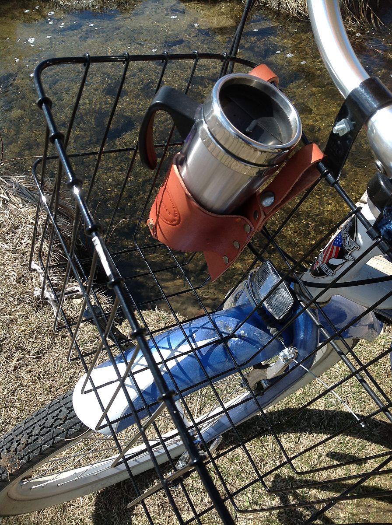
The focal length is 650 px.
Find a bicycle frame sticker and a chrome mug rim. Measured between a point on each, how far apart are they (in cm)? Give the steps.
Bicycle frame sticker: at (337, 251), depth ≈ 64.4 cm
Chrome mug rim: at (241, 139), depth ≈ 55.0 cm
Offset in the image plane ≈ 13.8 cm
Depth offset = 64.4 - 55.0 = 9.4 cm
Distance = √(offset in the image plane² + depth offset²) = √(13.8² + 9.4²) = 16.7 cm
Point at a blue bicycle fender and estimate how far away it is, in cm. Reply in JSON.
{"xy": [212, 359], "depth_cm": 75.3}
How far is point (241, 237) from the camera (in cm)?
65.5
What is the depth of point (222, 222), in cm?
65.5
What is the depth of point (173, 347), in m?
0.770
